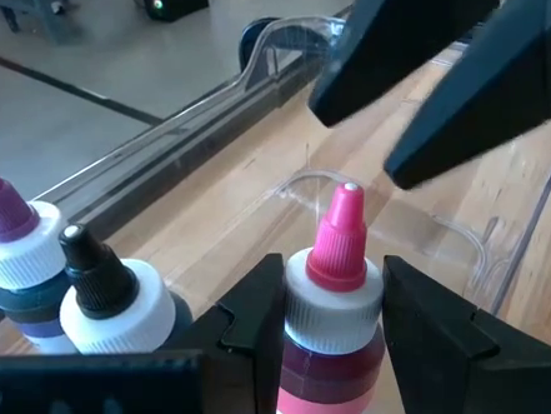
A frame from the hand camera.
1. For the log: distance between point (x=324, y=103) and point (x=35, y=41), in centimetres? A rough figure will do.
~361 cm
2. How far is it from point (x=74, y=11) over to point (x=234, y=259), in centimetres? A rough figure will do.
~400 cm
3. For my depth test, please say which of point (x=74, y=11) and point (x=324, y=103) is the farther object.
Point (x=74, y=11)
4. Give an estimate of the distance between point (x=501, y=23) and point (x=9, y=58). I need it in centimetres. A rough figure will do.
~344 cm
